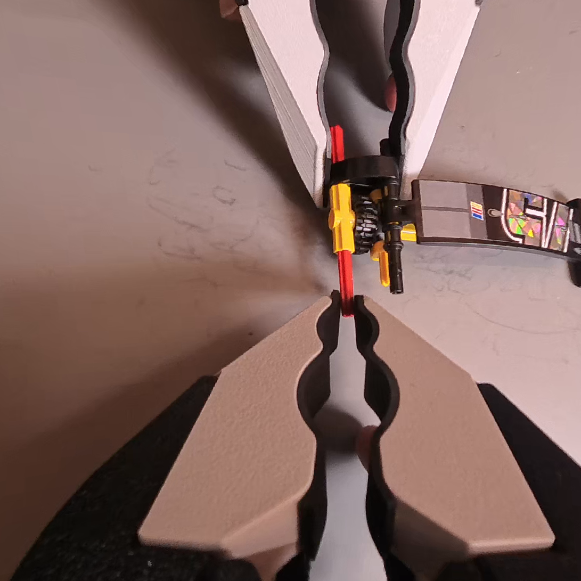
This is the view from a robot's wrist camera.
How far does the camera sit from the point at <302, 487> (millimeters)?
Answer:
68 millimeters
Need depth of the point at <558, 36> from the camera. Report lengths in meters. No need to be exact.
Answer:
0.22 meters
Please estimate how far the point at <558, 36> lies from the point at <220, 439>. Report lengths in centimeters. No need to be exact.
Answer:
26 centimeters
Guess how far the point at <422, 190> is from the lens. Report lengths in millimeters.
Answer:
151 millimeters
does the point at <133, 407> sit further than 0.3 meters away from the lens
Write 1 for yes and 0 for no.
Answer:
0
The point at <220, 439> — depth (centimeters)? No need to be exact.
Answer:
8 centimeters
